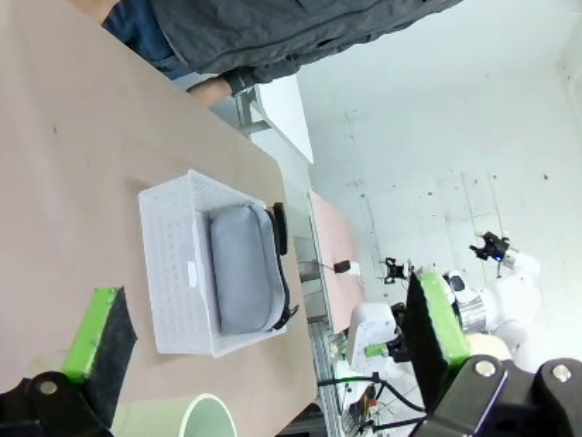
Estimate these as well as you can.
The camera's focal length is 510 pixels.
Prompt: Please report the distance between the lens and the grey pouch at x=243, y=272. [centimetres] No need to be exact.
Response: 71

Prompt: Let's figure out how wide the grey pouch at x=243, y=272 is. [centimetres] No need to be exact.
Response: 10

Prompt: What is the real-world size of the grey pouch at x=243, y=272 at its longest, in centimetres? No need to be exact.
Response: 19

